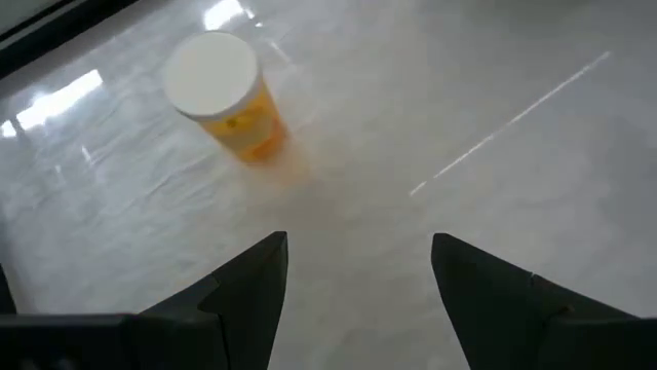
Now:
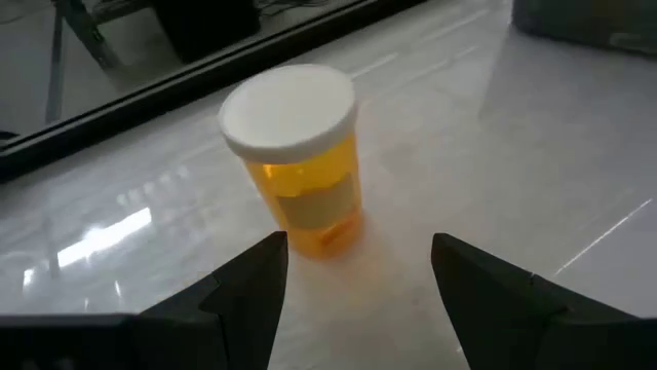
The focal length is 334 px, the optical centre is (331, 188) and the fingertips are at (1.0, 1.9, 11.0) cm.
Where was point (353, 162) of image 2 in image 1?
[269, 103]
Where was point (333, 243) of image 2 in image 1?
[262, 152]
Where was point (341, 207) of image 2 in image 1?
[265, 130]
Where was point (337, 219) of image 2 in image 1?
[263, 138]
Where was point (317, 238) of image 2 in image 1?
[250, 152]
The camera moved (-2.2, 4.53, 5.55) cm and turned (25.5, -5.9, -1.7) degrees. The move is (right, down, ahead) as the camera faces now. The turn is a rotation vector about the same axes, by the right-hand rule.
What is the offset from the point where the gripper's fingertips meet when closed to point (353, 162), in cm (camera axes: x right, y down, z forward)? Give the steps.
Match in image 1: (269, 103)
Lens distortion: small
Without the rotation = (269, 103) rotated by (-25.5, 5.9, 1.7) degrees = (305, 253)
Parallax in y = 253 − 162 = 91 px
Pixels from centre = 253 − 188 = 65 px
Depth = (focal length × move down − pixels from centre × move ahead) ÷ parallax = (334 × 4.53 − 65 × 5.55) ÷ 91 = (1513.02 − 360.75) ÷ 91 = 1152.27 ÷ 91 = 12.7 cm
Right of the camera = (x − centre x) × depth ÷ focal length = (353 − 331) × 12.7 ÷ 334 = 0.8 cm
Down from the camera = (y − centre y) × depth ÷ focal length = (162 − 188) × 12.7 ÷ 334 = -1.0 cm
Offset = (right, down, depth) − fingertips = (0.8, -1.0, 12.7) − (1.0, 1.9, 11.0) = (-0.2, -2.9, 1.7) cm
Between the fingers? no
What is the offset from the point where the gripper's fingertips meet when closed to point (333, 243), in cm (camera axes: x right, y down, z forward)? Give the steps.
Match in image 1: (262, 152)
Lens distortion: small
Without the rotation = (262, 152) rotated by (-25.5, 5.9, 1.7) degrees = (294, 303)
Parallax in y = 303 − 243 = 60 px
Pixels from centre = 303 − 188 = 115 px
Depth = (focal length × move down − pixels from centre × move ahead) ÷ parallax = (334 × 4.53 − 115 × 5.55) ÷ 60 = (1513.02 − 638.25) ÷ 60 = 874.77 ÷ 60 = 14.6 cm
Right of the camera = (x − centre x) × depth ÷ focal length = (333 − 331) × 14.6 ÷ 334 = 0.1 cm
Down from the camera = (y − centre y) × depth ÷ focal length = (243 − 188) × 14.6 ÷ 334 = 2.4 cm
Offset = (right, down, depth) − fingertips = (0.1, 2.4, 14.6) − (1.0, 1.9, 11.0) = (-0.9, 0.5, 3.6) cm
Between the fingers? no
